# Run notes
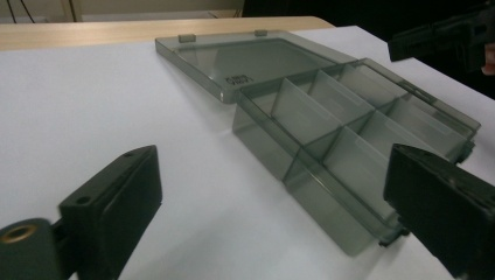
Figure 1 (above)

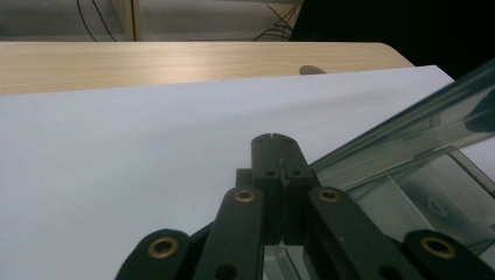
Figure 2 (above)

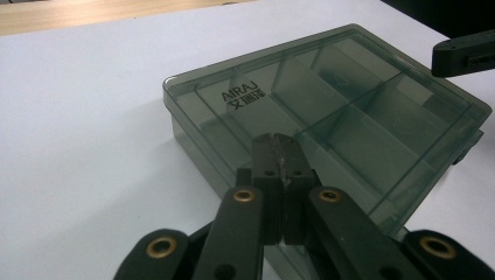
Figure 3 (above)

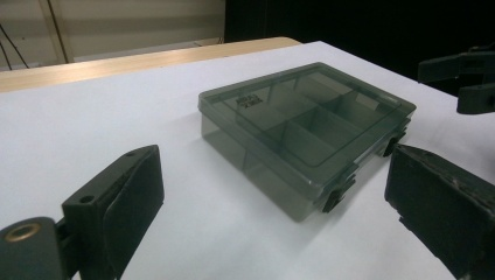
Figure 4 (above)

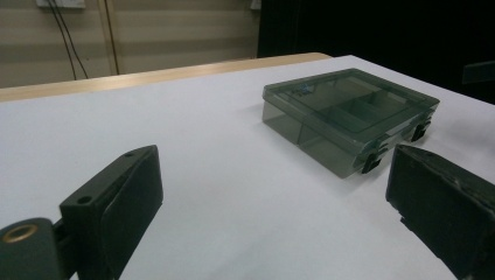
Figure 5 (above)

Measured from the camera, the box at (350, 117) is twenty-seven centimetres away.
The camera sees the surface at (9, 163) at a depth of twenty-one centimetres.
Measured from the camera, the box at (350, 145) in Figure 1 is eighteen centimetres away.
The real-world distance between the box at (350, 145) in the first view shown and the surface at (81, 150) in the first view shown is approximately eighteen centimetres.
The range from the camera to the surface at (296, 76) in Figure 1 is twenty-two centimetres.
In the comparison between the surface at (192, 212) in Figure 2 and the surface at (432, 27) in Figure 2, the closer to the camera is the surface at (192, 212) in Figure 2.
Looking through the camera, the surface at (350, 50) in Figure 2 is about forty-four centimetres away.
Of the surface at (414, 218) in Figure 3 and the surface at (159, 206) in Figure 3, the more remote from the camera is the surface at (414, 218) in Figure 3.
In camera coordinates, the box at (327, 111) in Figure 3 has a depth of sixteen centimetres.
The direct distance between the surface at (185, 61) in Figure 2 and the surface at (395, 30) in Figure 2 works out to ninety-six centimetres.
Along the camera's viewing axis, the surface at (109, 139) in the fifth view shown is twenty-six centimetres out.
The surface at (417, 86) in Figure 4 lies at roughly forty-six centimetres from the camera.
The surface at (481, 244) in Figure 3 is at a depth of seventeen centimetres.
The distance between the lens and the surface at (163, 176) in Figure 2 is eighteen centimetres.
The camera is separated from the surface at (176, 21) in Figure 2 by one hundred fifty centimetres.
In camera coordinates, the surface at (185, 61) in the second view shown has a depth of thirty centimetres.
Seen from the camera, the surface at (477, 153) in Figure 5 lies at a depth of thirty-two centimetres.
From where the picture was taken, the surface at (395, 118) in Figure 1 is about twenty-four centimetres away.
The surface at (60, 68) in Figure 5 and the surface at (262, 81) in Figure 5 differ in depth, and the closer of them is the surface at (262, 81) in Figure 5.
